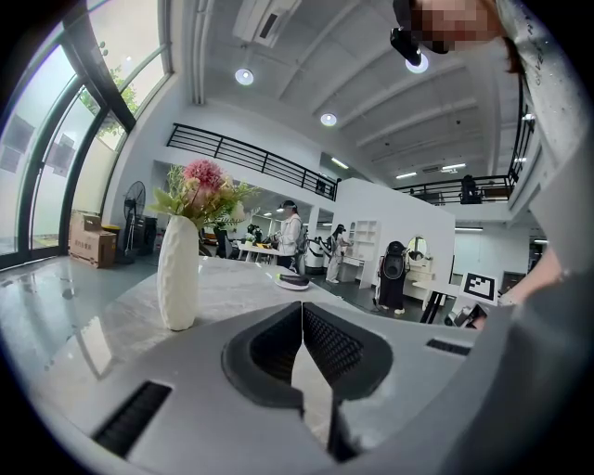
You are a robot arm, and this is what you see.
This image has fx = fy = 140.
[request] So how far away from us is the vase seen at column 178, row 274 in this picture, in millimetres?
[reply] 181 mm.
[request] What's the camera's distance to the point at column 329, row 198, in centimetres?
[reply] The point at column 329, row 198 sits about 522.9 cm away.
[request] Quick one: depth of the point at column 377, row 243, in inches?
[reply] About 133.5 in.
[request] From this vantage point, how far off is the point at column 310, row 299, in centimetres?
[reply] I'd say 46.7 cm.
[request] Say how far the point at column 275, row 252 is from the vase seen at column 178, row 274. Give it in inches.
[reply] It's about 62.2 in.
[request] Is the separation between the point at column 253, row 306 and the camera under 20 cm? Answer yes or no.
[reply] no
